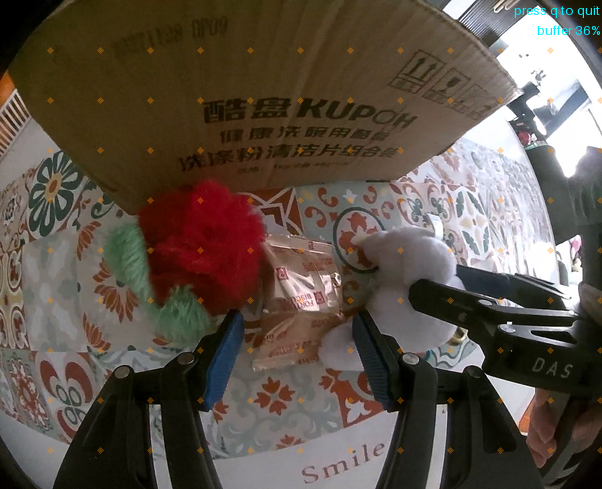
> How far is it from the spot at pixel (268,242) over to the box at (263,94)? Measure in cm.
about 7.6cm
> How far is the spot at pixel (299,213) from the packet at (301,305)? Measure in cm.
about 7.8cm
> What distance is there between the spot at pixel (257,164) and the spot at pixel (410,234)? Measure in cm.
about 10.1cm
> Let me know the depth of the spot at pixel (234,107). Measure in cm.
about 7.1cm
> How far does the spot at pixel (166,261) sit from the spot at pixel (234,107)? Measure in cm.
about 6.7cm
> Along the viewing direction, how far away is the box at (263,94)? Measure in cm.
about 6.8cm
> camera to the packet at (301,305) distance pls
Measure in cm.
about 11.6cm
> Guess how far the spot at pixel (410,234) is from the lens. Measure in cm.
about 13.2cm
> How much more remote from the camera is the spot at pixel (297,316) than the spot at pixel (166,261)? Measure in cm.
about 3.1cm
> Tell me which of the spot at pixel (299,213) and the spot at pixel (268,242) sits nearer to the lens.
the spot at pixel (268,242)
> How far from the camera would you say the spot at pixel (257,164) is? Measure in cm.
about 12.1cm
